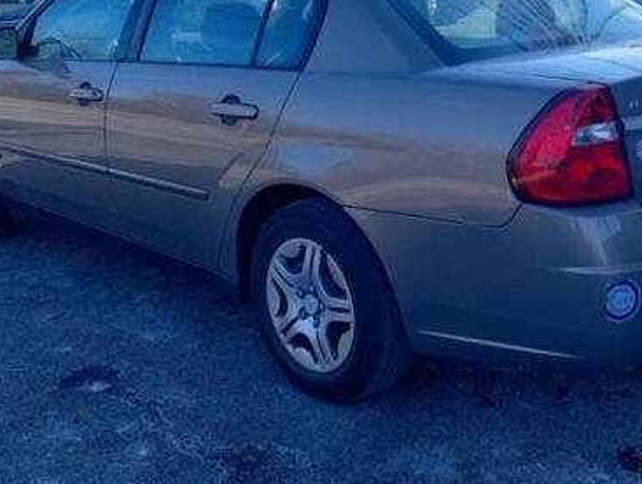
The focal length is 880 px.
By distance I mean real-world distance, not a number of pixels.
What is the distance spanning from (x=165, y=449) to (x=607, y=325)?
57.9 inches

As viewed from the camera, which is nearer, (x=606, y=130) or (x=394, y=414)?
(x=606, y=130)

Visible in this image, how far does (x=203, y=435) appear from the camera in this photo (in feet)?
9.91

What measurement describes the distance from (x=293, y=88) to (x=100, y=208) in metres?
1.43

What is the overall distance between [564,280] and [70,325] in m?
2.38

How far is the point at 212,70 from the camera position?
3305 mm

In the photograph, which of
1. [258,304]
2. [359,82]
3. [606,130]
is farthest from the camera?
[258,304]

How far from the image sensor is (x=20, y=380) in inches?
137

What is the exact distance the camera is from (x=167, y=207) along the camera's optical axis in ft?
11.9

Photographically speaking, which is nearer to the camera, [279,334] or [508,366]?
[508,366]

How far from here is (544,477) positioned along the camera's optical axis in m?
2.65

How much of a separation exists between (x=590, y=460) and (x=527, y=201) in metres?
0.91

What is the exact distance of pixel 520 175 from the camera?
2.35 m

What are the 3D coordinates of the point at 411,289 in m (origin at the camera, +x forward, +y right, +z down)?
(2.70, 0.28, 0.14)

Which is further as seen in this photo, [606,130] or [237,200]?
[237,200]

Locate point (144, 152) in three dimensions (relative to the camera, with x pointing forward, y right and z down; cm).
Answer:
(363, -71, -36)

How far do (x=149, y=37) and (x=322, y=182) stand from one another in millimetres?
1259

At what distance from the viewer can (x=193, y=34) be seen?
348 cm

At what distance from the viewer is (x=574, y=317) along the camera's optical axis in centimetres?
237

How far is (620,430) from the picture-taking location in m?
2.87

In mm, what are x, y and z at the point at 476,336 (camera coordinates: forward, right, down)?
(2603, 460, 278)

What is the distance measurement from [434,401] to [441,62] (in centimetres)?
121

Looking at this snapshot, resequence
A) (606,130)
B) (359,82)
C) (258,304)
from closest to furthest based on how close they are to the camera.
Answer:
(606,130) → (359,82) → (258,304)
